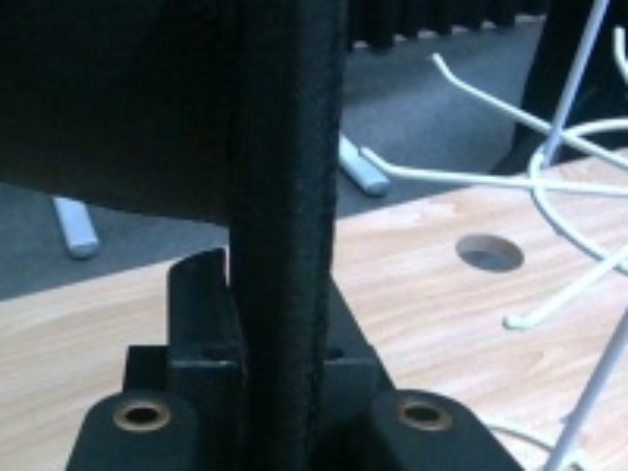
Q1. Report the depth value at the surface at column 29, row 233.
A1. 1501 mm.

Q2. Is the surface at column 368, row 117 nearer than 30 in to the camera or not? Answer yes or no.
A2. no

